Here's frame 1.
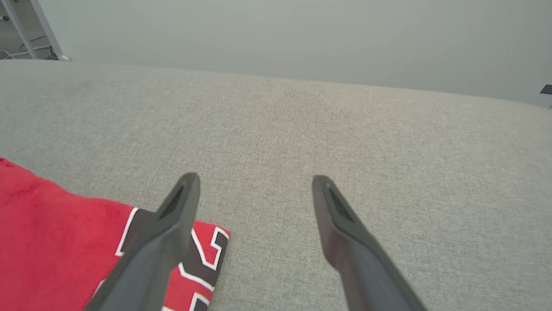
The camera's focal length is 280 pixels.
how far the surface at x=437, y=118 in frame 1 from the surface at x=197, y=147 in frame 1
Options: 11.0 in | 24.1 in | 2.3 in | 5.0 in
11.0 in
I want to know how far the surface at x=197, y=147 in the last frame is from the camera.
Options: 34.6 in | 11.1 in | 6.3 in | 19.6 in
11.1 in
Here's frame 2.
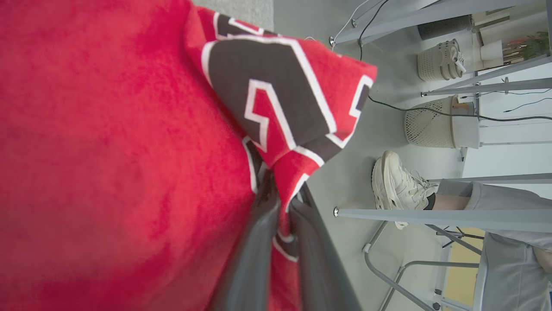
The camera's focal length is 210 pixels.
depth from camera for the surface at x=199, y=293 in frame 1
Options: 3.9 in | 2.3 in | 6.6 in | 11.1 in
6.6 in
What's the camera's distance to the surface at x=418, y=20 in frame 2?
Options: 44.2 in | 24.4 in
24.4 in
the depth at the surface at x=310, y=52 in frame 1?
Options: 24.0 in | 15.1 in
24.0 in
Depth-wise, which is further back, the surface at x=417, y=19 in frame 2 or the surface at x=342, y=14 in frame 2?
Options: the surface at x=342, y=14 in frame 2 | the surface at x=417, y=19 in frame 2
the surface at x=342, y=14 in frame 2
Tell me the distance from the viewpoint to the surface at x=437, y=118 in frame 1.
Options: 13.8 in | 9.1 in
13.8 in
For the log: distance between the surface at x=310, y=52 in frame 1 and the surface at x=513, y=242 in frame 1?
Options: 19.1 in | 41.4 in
19.1 in
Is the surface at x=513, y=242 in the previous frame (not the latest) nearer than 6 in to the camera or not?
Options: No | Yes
No
